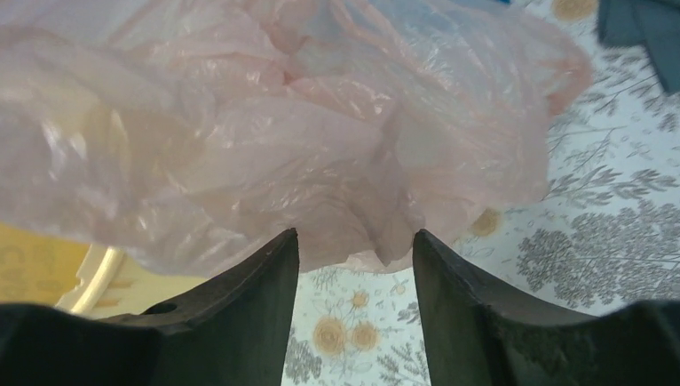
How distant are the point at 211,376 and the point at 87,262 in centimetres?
23.2

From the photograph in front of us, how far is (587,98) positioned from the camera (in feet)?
1.17

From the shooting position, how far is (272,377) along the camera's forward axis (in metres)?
0.11

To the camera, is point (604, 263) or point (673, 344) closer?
point (673, 344)

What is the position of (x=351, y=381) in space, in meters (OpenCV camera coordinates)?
(0.013, 0.197, 0.402)

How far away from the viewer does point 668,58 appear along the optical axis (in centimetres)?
32.5

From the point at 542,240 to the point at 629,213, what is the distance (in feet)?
0.24

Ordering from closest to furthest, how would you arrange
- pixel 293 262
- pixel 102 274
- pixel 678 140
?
pixel 293 262
pixel 102 274
pixel 678 140

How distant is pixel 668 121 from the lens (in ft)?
1.06

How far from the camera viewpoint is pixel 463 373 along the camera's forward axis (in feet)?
0.26

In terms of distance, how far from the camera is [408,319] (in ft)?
1.28

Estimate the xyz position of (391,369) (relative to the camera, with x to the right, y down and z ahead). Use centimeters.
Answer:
(5.3, 17.9, 38.6)

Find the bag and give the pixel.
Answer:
(288, 124)

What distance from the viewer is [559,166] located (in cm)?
35.4

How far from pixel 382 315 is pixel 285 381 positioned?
0.457 feet

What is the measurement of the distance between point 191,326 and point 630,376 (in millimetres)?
57

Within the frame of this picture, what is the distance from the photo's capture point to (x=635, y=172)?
0.33 metres

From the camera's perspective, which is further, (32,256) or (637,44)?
(32,256)
